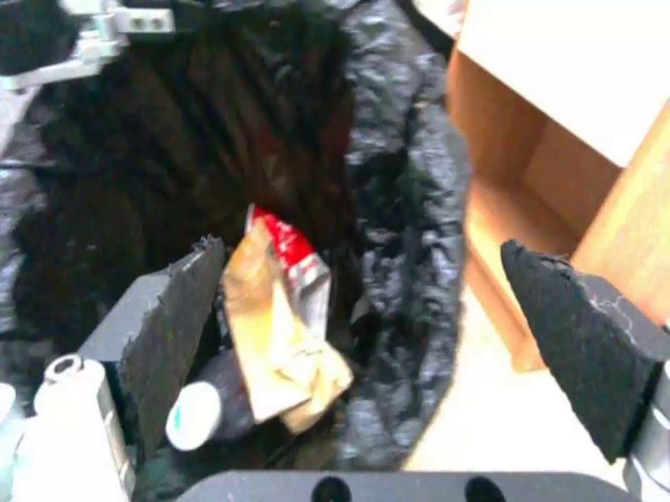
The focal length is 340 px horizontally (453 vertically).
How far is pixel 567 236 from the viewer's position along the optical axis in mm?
641

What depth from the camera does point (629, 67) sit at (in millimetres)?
394

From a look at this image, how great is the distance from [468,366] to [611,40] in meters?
0.368

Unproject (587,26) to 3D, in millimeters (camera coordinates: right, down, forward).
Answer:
(331, -226, 442)

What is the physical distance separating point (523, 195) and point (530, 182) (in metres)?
0.050

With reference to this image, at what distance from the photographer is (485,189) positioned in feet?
2.373

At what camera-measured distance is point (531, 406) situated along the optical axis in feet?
1.574

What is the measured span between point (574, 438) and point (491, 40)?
0.496 m

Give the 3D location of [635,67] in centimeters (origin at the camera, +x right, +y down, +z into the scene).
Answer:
(34.7, -16.3, 39.0)

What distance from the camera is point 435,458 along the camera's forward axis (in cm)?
41.2

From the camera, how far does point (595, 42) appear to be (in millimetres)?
430

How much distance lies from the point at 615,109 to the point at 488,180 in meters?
0.352

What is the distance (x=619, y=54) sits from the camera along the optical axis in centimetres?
40.4

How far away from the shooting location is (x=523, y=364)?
518 millimetres
